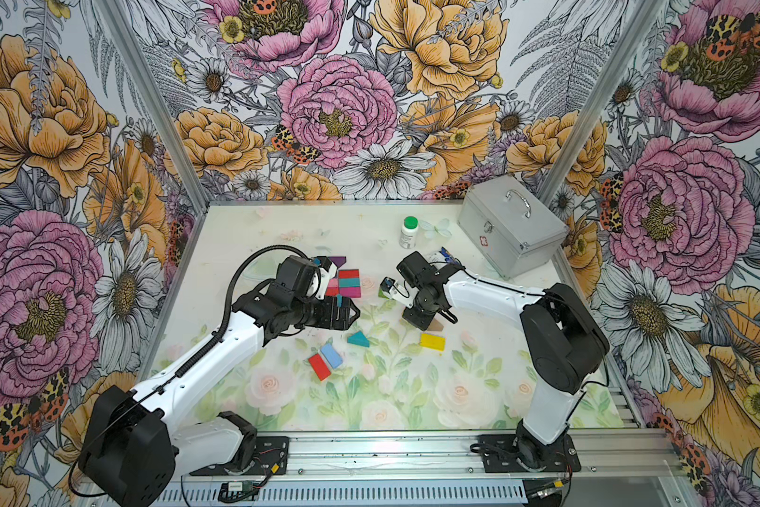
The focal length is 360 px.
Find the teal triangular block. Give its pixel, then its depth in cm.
(358, 338), 91.1 cm
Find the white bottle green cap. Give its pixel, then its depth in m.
(407, 238), 1.078 m
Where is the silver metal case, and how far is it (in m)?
(495, 215), 0.995 m
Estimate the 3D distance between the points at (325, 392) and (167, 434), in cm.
47.5
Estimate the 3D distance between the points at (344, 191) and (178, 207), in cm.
53.7
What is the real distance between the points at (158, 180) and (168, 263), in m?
0.247
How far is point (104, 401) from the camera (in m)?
0.415
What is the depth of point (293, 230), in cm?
117.1
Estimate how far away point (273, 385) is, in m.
0.852
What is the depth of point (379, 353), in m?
0.901
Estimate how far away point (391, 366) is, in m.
0.883
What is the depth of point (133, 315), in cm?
89.6
